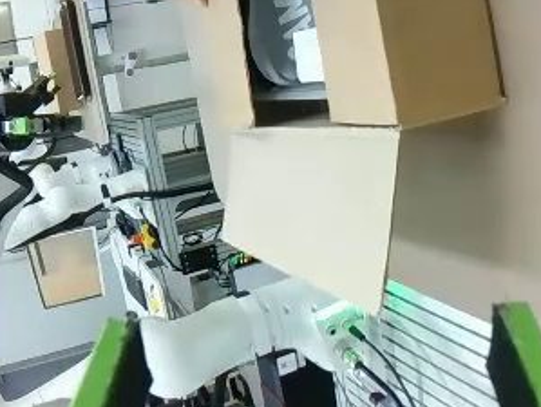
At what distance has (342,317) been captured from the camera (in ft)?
3.325

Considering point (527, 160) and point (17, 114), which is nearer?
point (527, 160)

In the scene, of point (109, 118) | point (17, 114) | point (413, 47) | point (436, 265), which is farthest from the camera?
point (109, 118)

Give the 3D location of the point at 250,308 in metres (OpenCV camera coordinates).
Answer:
(-0.031, 0.161, 0.991)

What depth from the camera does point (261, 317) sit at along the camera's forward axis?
0.988m

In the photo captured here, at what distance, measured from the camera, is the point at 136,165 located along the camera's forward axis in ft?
8.301

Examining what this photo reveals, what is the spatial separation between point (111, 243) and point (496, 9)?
281.6 cm

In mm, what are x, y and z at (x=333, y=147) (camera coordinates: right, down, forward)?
(50, -44, 509)

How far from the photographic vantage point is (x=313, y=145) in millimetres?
542

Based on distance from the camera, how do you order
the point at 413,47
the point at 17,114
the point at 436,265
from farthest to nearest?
the point at 17,114, the point at 436,265, the point at 413,47

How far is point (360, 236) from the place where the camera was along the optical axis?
453 mm

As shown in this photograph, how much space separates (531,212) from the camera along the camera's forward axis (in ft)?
1.539

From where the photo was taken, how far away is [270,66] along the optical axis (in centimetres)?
67.1

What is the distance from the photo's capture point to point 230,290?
2616 mm

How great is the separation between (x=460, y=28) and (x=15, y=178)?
0.777 m

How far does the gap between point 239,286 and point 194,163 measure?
52.5 cm

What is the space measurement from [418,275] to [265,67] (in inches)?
10.54

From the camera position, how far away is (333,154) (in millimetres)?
508

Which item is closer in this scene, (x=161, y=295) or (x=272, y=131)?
(x=272, y=131)

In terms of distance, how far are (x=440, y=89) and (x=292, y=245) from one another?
197 mm

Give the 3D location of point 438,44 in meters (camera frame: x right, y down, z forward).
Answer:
(0.115, -0.107, 0.425)

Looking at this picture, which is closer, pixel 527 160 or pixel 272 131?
pixel 527 160

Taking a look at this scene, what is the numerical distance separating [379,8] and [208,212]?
90.68 inches
